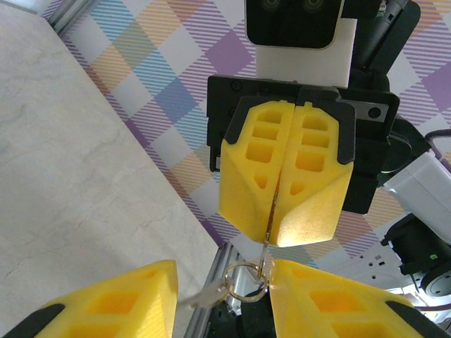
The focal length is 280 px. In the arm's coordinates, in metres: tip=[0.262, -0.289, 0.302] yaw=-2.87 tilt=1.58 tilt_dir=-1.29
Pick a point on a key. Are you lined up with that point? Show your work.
Key: pixel (268, 229)
Going straight down, the gripper lands at: (223, 274)
Error right in the image ≈ -0.001 m
Error up in the image ≈ 0.007 m
Image right, in the arm's axes = (cos(yaw), sin(yaw)) = (cos(-2.87), sin(-2.87)) = (-0.963, -0.268)
Image up, in the arm's axes = (-sin(yaw), cos(yaw)) = (0.268, -0.963)
Move = error right × image right + error up × image up = -0.001 × (-0.963, -0.268) + 0.007 × (0.268, -0.963) = (0.003, -0.006) m
Goal = tip + move = (0.262, -0.289) + (0.003, -0.006) = (0.265, -0.295) m
Length of the move = √(0.003² + (-0.006)²) = 0.007 m
Lined up (within 0.02 m)? 0.007 < 0.02, so yes
